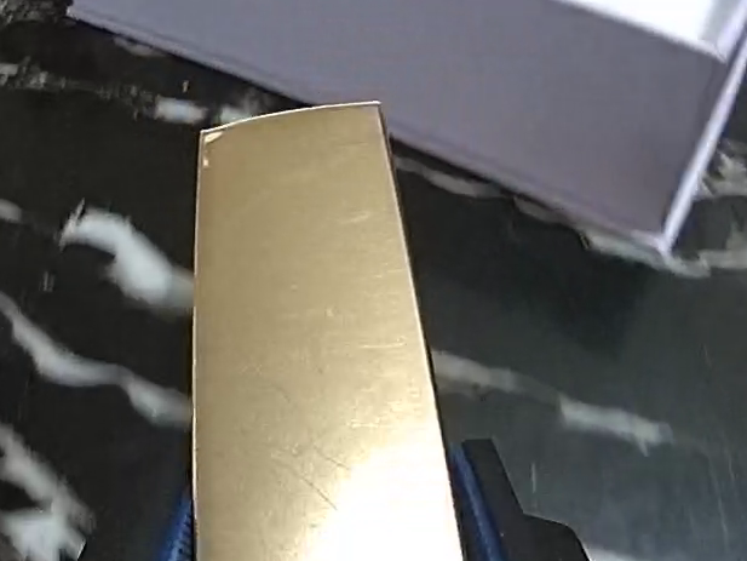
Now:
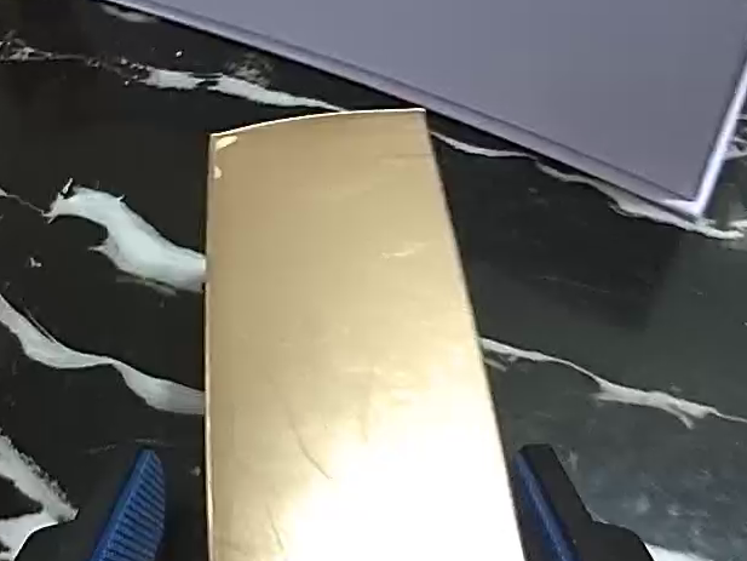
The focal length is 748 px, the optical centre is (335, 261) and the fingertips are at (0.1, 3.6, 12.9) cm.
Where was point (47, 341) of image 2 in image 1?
[59, 353]
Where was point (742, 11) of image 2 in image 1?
[704, 60]
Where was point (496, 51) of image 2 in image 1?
[478, 94]
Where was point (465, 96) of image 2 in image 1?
[448, 134]
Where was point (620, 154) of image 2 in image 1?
[593, 192]
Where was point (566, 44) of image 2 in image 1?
[541, 89]
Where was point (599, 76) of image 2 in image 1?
[573, 120]
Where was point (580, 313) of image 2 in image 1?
[548, 337]
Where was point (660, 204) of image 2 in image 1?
[629, 239]
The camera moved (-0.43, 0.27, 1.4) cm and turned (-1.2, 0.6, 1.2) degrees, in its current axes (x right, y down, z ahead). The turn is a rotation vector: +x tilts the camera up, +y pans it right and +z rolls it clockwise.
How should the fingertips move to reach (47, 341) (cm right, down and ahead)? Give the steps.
In image 1: (59, 353)
Lens distortion: too large to triangulate
Depth by eye ≈ 15.8 cm
Right of the camera ≈ -6.4 cm
Down from the camera ≈ 1.8 cm
From the fingertips = (right, down, depth) - fingertips = (-6.4, 1.8, 15.8) - (0.1, 3.6, 12.9) = (-6.5, -1.8, 2.9) cm
If I closed now, would that point be between the fingertips? no
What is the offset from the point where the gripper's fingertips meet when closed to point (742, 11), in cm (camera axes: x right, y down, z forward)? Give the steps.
In image 1: (704, 60)
Lens distortion: too large to triangulate
Depth by eye ≈ 11.7 cm
Right of the camera ≈ 7.5 cm
Down from the camera ≈ -4.6 cm
From the fingertips = (right, down, depth) - fingertips = (7.5, -4.6, 11.7) - (0.1, 3.6, 12.9) = (7.4, -8.2, -1.2) cm
If I closed now, would that point be between the fingertips? no
